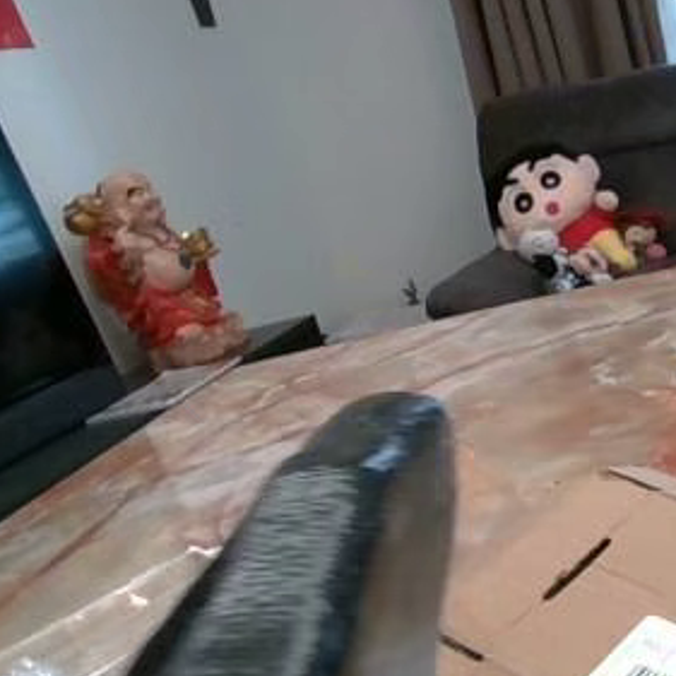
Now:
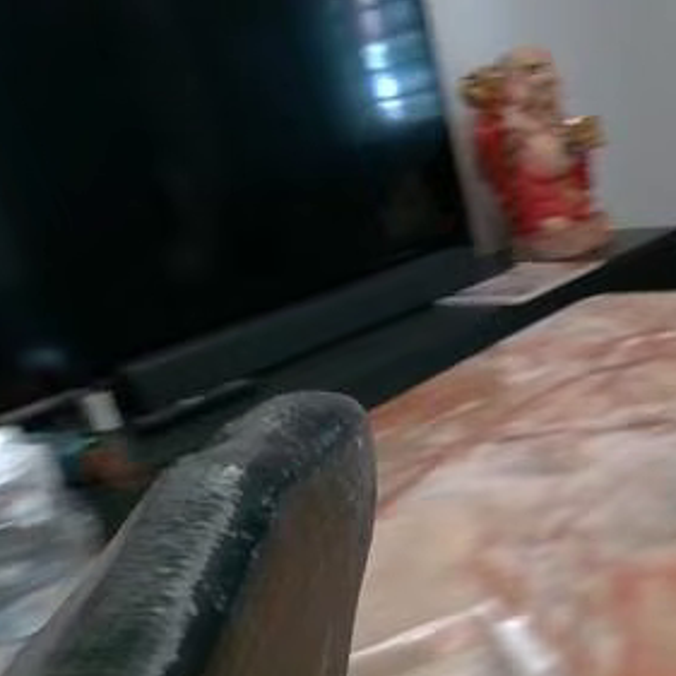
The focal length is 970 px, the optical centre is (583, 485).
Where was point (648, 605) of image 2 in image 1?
hidden
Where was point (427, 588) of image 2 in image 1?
[143, 565]
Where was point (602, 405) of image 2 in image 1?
[258, 432]
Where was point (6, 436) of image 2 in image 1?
out of view
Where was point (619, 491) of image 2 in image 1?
hidden
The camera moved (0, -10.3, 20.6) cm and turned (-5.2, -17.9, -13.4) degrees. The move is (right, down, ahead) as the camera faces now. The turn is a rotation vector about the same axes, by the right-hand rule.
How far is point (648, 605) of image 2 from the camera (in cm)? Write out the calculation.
In image 1: hidden, so can't triangulate
Depth by eye ≈ 43.2 cm
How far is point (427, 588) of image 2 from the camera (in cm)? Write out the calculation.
In image 1: (143, 565)
Lens distortion: small
With the camera's turn undone = (143, 565) rotated by (5.2, 17.9, 13.4) degrees = (474, 412)
Parallax in y = 412 − 588 = -176 px
Pixels from centre = 412 − 485 = -73 px
Depth = (focal length × move down − pixels from centre × move ahead) / parallax = (970 × (-10.3) − (-73) × 20.6) / (-176) = (-9991 − (-1503.8)) / (-176) = -8487.2 / (-176) = 48.2 cm
